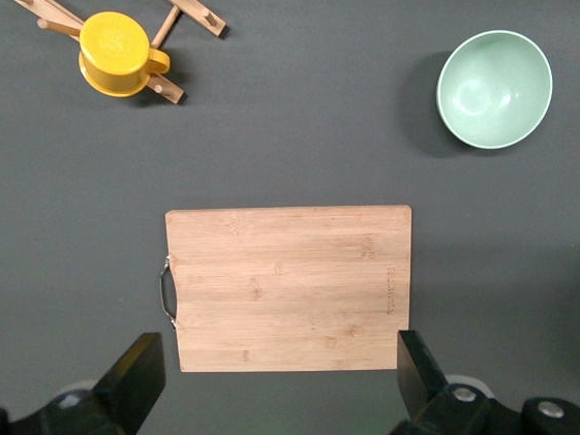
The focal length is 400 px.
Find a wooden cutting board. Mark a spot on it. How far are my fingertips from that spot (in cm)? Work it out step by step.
Where the fingertips would meet: at (281, 357), depth ≈ 16.4 cm
Wooden cutting board: at (296, 288), depth ≈ 55.6 cm
Ahead = object depth − fingertip depth = 55.6 − 16.4 = 39.2 cm
Right of the fingertips ≈ -0.5 cm
Down from the fingertips ≈ 5.3 cm
Distance = √(ahead² + right² + down²) = √(39.2² + (-0.5)² + 5.3²) = 39.6 cm
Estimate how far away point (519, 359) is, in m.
0.58
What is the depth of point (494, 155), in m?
0.53
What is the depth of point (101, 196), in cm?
54.6
